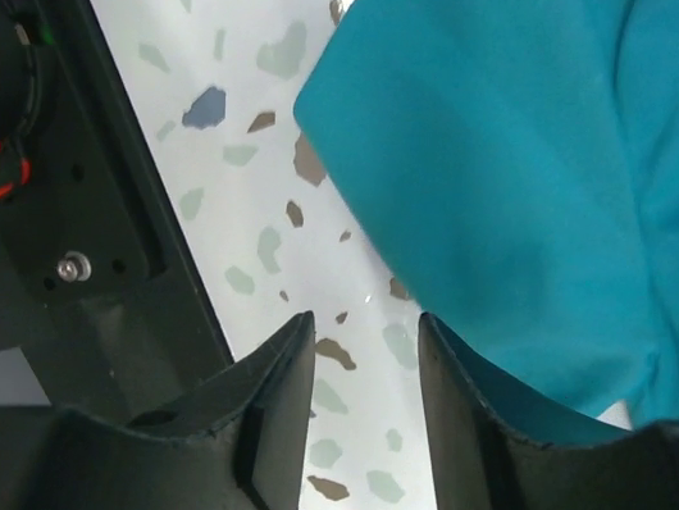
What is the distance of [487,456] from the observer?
0.205 ft

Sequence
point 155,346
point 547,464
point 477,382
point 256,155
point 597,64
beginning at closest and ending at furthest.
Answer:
1. point 547,464
2. point 477,382
3. point 597,64
4. point 256,155
5. point 155,346

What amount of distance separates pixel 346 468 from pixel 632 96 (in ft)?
0.616

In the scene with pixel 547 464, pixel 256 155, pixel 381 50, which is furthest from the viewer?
pixel 256 155

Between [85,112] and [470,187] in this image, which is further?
[85,112]

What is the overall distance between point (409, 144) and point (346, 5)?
0.049 m

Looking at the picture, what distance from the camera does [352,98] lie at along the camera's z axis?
17.2cm

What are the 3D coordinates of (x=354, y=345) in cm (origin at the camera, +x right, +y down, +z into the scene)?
(0.6, 3.7, 20.6)

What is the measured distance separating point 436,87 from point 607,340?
0.103m

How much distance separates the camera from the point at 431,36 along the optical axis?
0.520 feet

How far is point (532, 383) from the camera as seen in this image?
0.182 m

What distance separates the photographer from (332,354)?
0.691ft

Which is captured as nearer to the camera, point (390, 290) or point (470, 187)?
point (470, 187)

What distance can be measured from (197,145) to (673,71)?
0.162 meters

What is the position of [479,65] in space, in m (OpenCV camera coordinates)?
(0.044, -0.059, 0.156)

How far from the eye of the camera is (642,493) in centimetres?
3.3

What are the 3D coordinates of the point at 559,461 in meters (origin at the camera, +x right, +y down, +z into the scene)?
(0.020, 0.019, 0.044)

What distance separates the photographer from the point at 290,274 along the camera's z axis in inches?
8.04

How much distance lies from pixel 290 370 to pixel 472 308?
0.322 ft

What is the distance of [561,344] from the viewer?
172mm

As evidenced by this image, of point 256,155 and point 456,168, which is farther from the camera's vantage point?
point 256,155

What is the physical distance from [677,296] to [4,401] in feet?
1.046

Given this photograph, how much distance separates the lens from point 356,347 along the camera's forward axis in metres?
0.206
